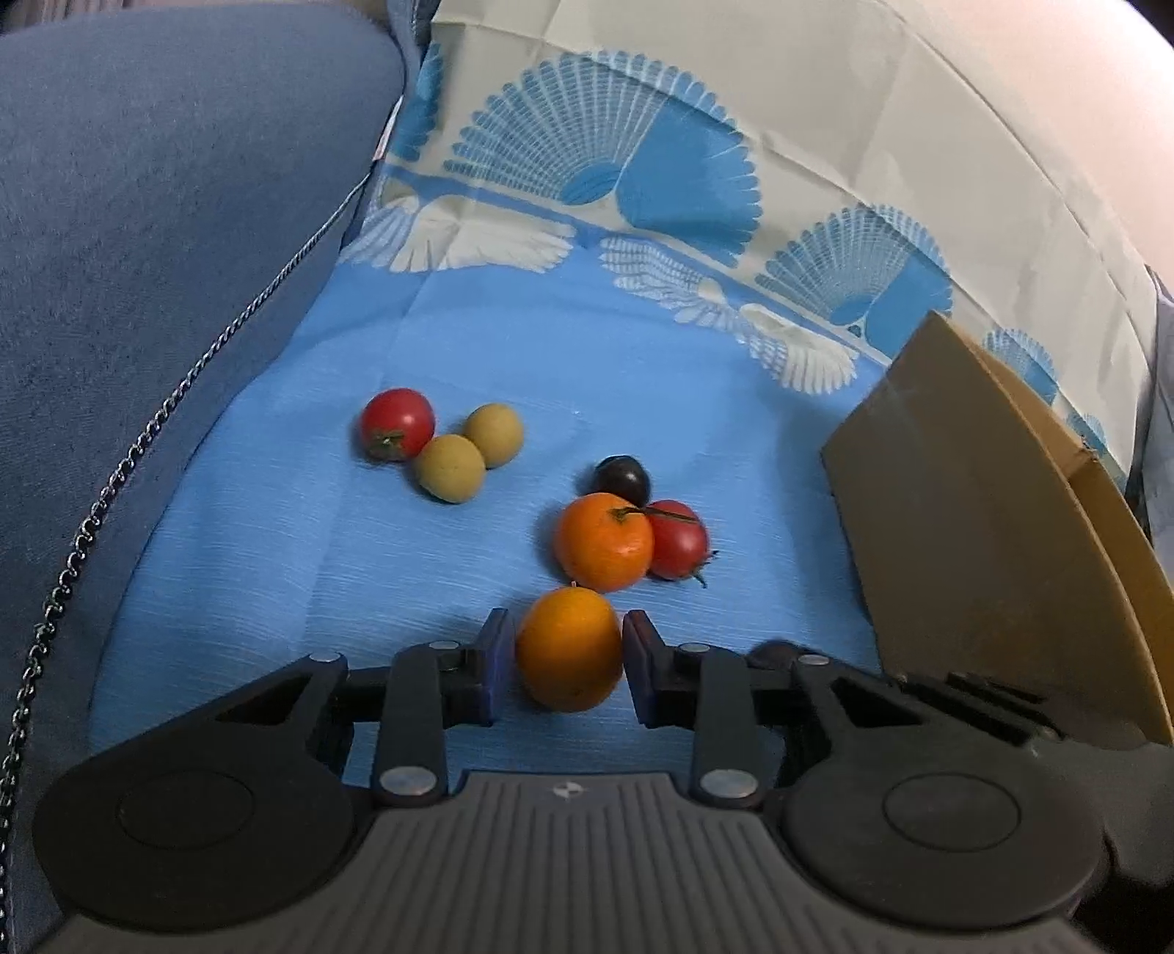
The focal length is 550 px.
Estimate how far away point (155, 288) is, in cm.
12.2
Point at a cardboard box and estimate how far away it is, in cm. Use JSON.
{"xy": [1004, 561], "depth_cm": 19.3}
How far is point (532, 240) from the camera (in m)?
0.419
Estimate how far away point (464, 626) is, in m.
0.184
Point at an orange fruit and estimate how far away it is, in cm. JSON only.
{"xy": [569, 650], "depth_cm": 14.8}
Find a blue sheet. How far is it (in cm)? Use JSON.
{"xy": [287, 548], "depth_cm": 17.8}
